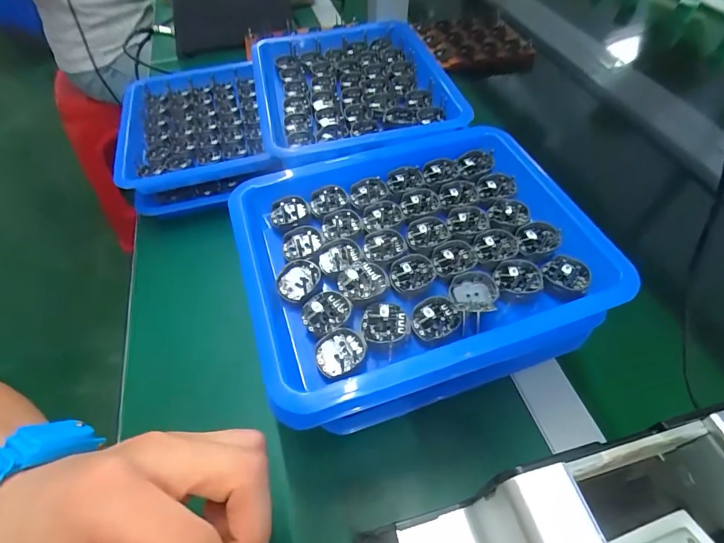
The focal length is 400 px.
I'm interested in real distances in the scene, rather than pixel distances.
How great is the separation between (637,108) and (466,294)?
1.314 metres

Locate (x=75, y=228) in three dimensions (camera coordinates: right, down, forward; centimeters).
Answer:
(-117.8, -17.5, 164.4)

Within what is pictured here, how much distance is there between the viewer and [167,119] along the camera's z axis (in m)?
0.473

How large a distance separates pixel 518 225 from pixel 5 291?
2.069 metres

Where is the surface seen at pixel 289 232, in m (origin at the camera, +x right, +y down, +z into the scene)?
(-0.049, -0.026, 0.268)

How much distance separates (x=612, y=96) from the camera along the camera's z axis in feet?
4.006

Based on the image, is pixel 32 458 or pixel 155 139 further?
pixel 155 139

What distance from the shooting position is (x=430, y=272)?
0.250 meters

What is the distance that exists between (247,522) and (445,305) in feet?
0.477

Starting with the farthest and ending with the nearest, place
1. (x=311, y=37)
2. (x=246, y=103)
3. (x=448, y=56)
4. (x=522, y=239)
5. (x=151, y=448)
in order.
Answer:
1. (x=448, y=56)
2. (x=246, y=103)
3. (x=311, y=37)
4. (x=522, y=239)
5. (x=151, y=448)

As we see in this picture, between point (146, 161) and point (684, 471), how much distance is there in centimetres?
48.4

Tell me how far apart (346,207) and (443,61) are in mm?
476

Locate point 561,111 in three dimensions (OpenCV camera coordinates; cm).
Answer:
(62.8, -50.5, 126.0)

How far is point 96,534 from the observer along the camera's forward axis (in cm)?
15.1

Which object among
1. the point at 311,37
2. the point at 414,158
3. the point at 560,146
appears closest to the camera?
the point at 414,158

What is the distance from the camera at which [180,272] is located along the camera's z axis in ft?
1.748

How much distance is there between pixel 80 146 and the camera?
44.50 inches

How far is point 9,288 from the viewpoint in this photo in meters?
1.639

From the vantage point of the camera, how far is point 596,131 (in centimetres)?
135.2

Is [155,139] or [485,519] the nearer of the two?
[485,519]

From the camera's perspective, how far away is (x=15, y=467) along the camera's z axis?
0.638ft

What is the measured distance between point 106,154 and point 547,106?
1316 mm
